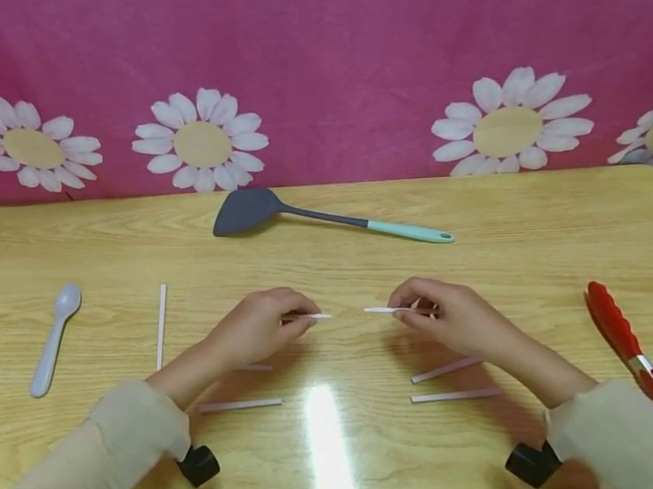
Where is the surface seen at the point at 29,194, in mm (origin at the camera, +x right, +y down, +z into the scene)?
(-447, -84, 630)

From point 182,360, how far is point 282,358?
5.84 inches

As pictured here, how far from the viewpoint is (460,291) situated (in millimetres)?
443

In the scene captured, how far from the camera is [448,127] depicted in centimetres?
65.0

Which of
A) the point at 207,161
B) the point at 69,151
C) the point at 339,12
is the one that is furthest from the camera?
the point at 207,161

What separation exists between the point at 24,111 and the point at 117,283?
26.4 centimetres

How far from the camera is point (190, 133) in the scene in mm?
601

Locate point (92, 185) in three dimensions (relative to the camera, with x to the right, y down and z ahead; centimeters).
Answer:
(-34.6, -9.8, 63.6)

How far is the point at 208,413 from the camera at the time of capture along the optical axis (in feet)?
1.540

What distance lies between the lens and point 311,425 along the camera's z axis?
0.469 metres

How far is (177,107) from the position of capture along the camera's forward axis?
0.569 metres

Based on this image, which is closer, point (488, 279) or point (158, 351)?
point (158, 351)

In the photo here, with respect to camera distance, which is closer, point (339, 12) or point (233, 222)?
point (339, 12)

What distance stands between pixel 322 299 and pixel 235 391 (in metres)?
0.159

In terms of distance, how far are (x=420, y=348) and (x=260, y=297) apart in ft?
0.676

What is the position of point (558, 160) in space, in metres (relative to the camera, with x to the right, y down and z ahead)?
(0.304, -0.127, 0.699)

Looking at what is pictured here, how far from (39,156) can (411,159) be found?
1.689ft

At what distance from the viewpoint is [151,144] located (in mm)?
602

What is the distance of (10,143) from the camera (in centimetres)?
54.3

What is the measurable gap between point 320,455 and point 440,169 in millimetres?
453

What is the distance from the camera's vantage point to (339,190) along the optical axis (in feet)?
2.253

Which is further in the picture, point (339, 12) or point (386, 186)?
point (386, 186)

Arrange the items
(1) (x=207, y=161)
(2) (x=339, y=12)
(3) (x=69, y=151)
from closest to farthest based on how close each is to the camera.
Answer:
1. (2) (x=339, y=12)
2. (3) (x=69, y=151)
3. (1) (x=207, y=161)
